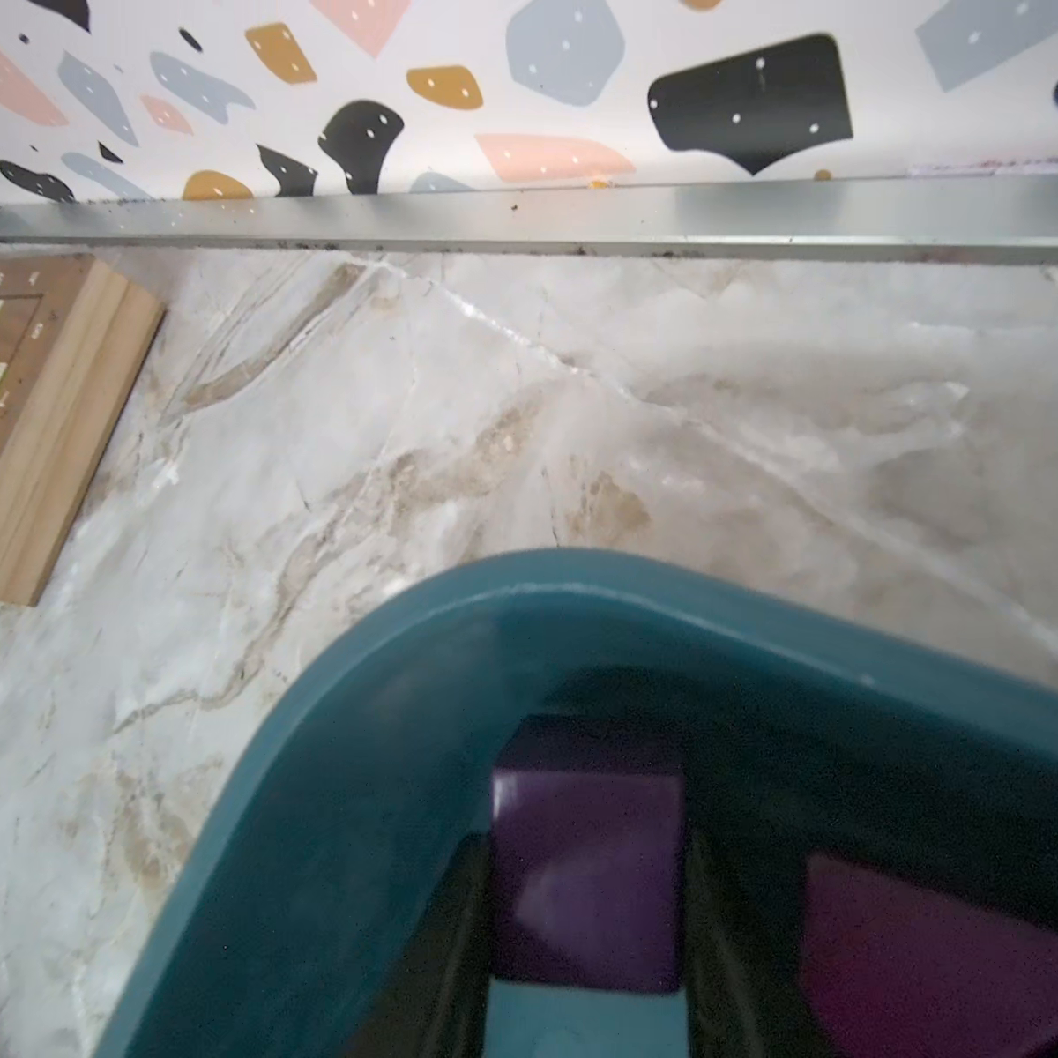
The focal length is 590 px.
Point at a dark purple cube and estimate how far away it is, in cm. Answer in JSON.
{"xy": [585, 828], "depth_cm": 8.7}
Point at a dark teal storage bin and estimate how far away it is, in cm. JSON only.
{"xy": [297, 923], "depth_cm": 9.3}
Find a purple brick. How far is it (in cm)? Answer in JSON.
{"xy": [927, 975], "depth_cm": 7.3}
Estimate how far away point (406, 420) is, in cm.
18.4
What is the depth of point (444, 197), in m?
0.23
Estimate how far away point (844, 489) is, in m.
0.13
